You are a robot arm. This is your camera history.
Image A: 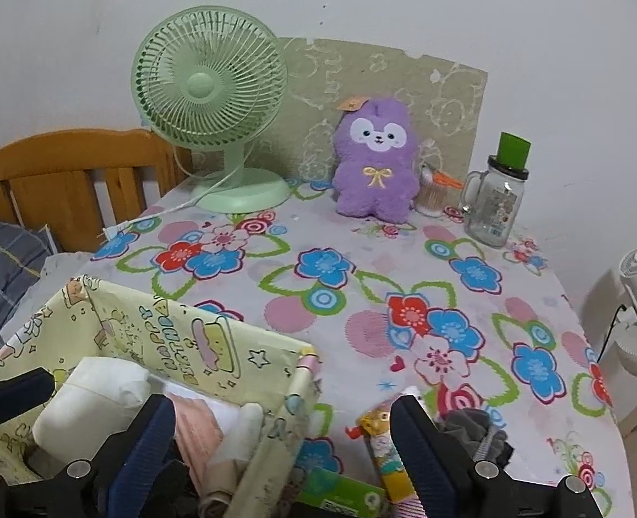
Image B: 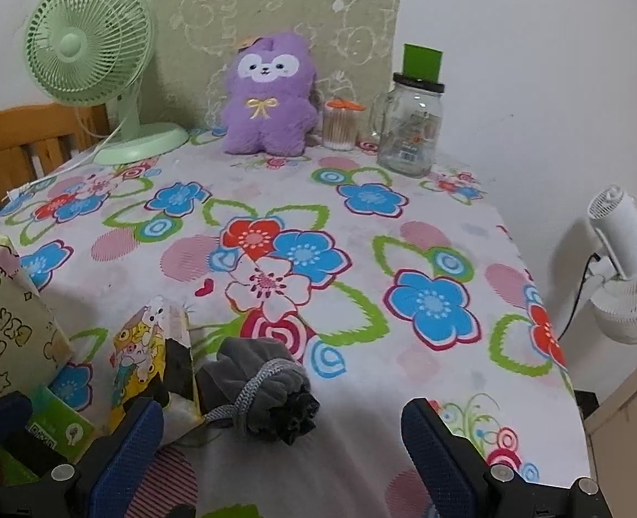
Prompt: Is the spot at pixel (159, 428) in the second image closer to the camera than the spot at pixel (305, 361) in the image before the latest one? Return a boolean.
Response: True

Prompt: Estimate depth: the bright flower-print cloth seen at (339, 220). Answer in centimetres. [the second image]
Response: Approximately 34 cm

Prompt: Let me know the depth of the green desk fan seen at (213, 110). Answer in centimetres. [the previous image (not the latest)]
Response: Approximately 40 cm

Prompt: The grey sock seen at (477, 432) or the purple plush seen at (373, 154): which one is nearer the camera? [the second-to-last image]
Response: The grey sock

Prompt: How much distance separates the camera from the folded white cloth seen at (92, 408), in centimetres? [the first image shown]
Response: Approximately 17 cm

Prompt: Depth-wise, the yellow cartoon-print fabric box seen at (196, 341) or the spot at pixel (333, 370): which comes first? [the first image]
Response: The yellow cartoon-print fabric box seen at (196, 341)

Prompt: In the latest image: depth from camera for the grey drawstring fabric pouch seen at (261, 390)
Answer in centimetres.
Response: Approximately 14 cm

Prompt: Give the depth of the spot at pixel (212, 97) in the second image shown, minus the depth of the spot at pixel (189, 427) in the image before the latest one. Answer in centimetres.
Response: 37 cm

